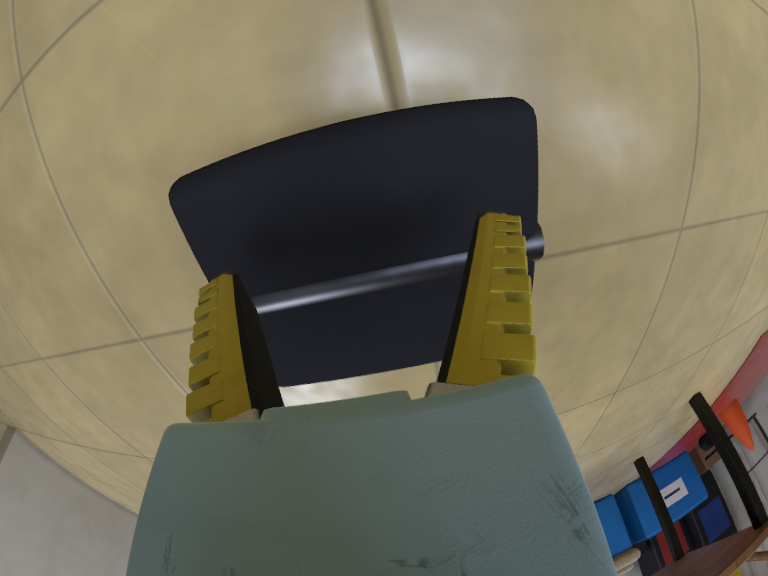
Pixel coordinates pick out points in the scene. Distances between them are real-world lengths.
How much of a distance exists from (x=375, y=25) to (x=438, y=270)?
0.821ft

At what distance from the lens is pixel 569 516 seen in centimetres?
2.8

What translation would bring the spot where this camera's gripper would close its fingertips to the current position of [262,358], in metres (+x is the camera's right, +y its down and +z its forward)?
(-0.031, 0.035, -0.035)

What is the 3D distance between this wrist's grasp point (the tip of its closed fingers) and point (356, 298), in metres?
0.095

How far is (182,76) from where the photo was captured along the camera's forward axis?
0.783 ft

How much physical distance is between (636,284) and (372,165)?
55.2cm

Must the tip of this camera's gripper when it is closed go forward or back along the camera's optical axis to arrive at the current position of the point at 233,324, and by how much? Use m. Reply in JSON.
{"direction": "back", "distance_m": 0.040}

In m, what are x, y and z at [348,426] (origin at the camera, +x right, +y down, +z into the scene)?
(-0.006, 0.023, 0.048)

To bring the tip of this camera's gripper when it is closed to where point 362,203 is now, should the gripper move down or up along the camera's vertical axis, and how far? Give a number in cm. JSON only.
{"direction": "up", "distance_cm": 4.3}

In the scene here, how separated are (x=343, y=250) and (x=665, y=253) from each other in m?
0.587

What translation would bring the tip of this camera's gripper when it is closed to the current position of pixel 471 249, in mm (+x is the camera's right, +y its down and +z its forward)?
(43, -4, -32)

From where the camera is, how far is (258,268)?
21.1 cm

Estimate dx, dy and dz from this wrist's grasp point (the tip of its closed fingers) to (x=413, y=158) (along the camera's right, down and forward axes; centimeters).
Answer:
(3.0, -6.7, 3.6)

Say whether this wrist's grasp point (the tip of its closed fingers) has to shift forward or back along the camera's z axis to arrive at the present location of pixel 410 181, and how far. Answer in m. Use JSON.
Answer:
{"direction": "forward", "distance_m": 0.045}

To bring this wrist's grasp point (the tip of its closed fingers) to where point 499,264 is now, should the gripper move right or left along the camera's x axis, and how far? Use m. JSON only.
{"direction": "right", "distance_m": 0.048}

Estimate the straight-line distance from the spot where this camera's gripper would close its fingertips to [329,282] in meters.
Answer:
0.086

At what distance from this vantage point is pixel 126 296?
39.3 cm

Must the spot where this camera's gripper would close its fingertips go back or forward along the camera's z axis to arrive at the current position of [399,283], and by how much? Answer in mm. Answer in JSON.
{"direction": "forward", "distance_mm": 85}

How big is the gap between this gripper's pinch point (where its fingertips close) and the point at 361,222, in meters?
0.067

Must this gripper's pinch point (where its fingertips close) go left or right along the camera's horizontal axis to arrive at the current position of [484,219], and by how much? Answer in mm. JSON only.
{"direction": "right", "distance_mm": 52}
